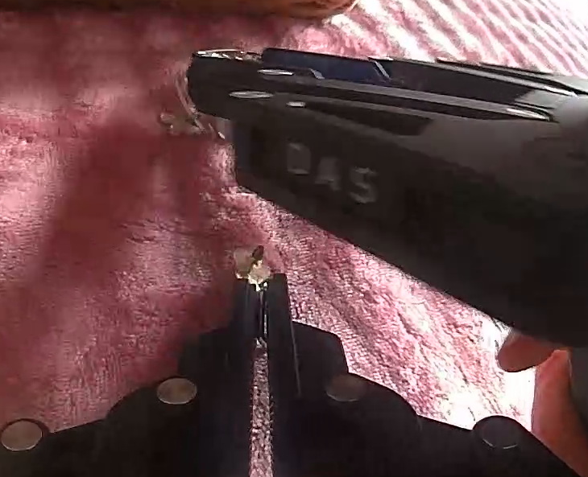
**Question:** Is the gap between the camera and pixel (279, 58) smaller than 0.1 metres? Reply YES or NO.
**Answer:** NO

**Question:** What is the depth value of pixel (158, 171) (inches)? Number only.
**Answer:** 5.7

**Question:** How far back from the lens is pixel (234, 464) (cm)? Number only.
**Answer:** 7.0

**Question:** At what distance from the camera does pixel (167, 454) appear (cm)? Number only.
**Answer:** 6.9

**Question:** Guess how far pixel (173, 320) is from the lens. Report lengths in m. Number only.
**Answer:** 0.121

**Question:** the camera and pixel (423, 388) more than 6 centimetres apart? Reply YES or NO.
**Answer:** YES

